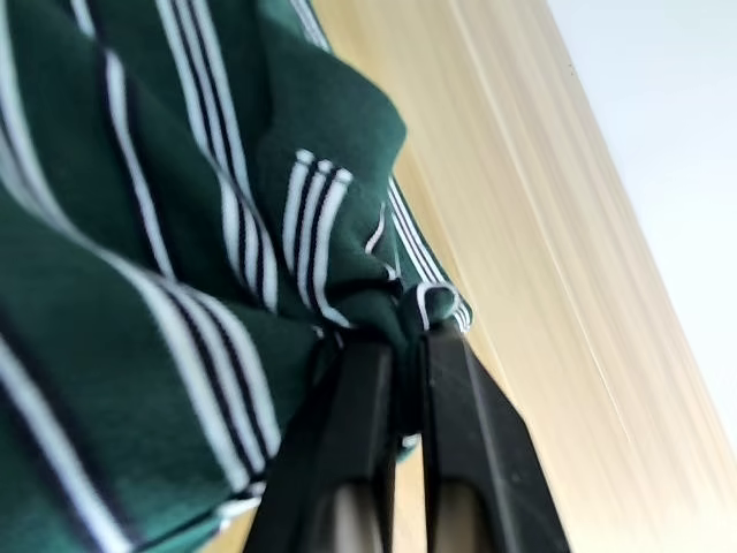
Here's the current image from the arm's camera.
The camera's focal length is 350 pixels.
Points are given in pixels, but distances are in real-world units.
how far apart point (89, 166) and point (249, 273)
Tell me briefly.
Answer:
The distance is about 0.050 meters.
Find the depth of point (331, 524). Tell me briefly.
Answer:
Roughly 0.052 meters.
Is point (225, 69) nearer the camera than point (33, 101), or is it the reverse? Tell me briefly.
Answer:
Point (33, 101) is in front.
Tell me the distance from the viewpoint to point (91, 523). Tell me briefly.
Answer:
That's 0.070 meters.
